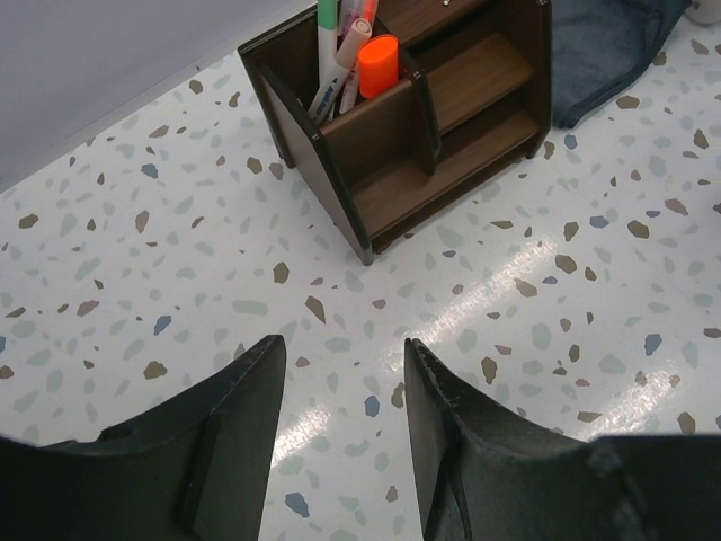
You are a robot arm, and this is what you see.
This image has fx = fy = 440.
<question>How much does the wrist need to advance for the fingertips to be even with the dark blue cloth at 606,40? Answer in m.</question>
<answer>Looks like 0.367m.</answer>
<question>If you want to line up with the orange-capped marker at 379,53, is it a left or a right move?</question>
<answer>Should be right.</answer>
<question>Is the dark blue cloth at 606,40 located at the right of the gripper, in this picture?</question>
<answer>yes</answer>
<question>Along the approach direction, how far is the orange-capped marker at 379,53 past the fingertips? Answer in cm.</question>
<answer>18.8cm ahead.</answer>
